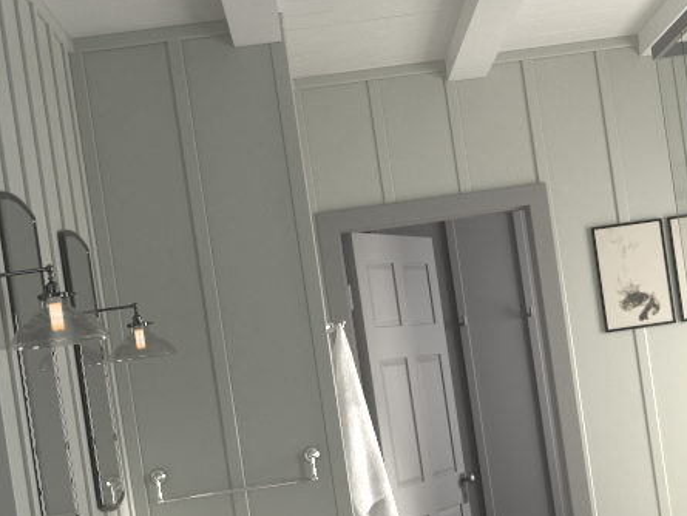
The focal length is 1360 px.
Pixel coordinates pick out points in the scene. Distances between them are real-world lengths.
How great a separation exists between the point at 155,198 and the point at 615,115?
86.1 inches

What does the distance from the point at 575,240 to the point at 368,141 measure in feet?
3.26

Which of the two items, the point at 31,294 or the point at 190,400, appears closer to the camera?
the point at 31,294

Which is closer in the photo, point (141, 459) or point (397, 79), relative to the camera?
point (141, 459)

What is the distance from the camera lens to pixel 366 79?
5.98 meters

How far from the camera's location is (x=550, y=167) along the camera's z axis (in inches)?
235

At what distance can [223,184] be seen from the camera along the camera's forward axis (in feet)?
16.1

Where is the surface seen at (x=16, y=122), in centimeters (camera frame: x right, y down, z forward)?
(-88, -36, 379)

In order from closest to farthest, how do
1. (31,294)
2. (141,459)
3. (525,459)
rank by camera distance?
(31,294) < (141,459) < (525,459)

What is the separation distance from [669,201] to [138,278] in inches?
95.5

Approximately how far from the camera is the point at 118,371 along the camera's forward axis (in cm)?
483

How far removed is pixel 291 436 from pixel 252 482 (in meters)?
0.21

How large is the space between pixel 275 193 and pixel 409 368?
1.61m

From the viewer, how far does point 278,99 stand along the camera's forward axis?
16.2 ft

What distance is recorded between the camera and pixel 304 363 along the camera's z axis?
4854 mm

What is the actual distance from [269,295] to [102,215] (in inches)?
25.4

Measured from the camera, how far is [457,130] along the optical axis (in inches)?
235

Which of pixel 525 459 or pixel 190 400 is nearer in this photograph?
pixel 190 400

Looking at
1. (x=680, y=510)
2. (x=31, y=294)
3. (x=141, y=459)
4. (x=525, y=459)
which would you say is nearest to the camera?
(x=31, y=294)

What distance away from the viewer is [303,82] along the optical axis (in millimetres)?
5975

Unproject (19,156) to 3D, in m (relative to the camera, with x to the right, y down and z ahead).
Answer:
(-0.87, -0.27, 3.77)

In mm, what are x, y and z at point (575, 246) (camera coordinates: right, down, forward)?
(1009, -50, 5935)

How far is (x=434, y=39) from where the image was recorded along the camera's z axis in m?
5.63
